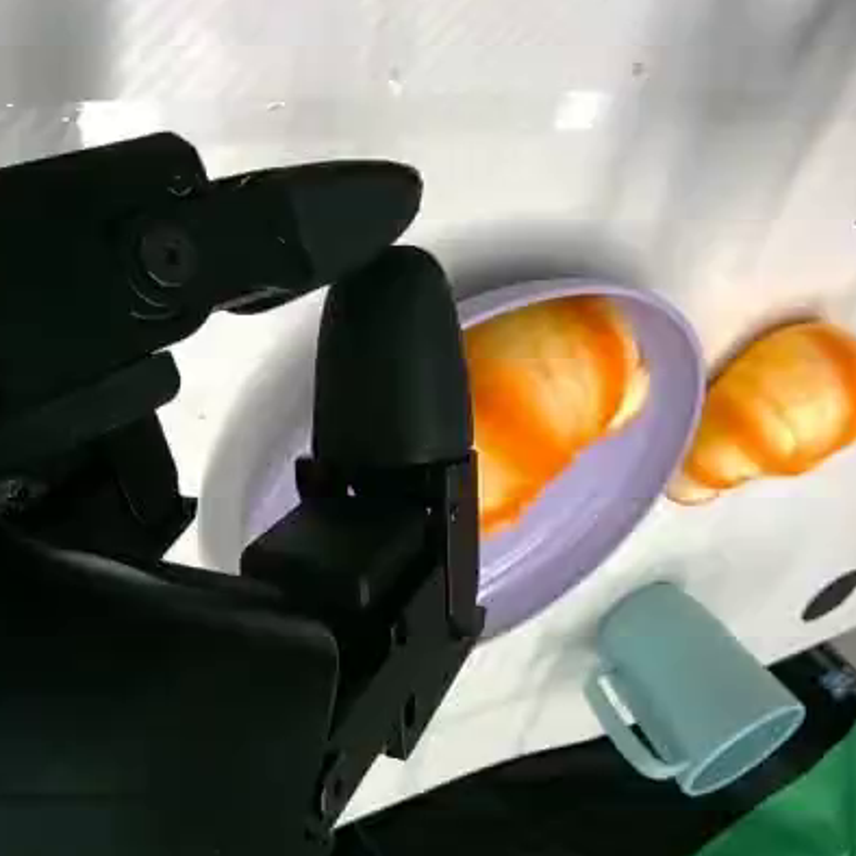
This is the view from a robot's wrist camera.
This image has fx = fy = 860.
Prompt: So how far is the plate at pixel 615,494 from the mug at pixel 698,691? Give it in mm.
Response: They're about 144 mm apart.

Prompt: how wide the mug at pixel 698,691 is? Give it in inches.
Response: It's about 4.5 in across.

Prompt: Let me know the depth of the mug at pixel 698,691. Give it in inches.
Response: 17.4 in from the camera.

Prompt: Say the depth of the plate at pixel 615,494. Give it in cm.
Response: It's 37.2 cm away.

